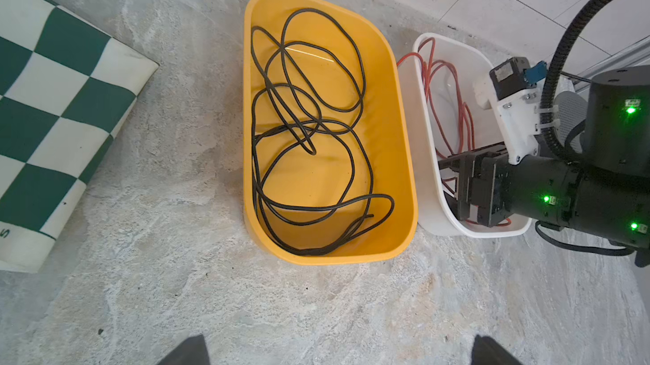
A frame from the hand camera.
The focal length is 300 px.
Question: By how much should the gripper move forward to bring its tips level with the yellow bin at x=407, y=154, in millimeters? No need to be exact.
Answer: Around 217 millimeters.

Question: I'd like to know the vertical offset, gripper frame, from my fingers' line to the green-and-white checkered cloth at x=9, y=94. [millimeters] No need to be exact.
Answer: Up by 44 millimeters.

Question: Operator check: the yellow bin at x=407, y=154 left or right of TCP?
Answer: Right.

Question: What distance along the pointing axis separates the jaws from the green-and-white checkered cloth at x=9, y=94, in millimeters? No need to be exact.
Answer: Around 157 millimeters.

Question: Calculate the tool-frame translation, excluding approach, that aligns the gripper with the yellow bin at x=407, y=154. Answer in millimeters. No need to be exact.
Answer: Right by 73 millimeters, down by 26 millimeters.

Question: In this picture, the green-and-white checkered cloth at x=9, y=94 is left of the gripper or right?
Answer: Left.

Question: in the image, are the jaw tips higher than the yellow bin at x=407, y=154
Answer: No.

